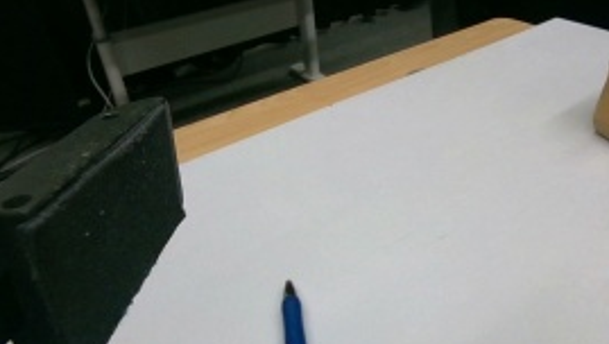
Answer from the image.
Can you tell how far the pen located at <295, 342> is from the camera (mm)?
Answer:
The pen located at <295, 342> sits about 272mm away.
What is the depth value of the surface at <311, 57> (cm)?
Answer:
200.9cm.
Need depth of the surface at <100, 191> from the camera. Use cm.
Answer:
Its depth is about 7.5cm.
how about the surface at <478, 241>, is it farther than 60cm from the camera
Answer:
No
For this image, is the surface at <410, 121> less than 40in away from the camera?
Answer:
Yes
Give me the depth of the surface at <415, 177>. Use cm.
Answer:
I'd estimate 39.3cm.
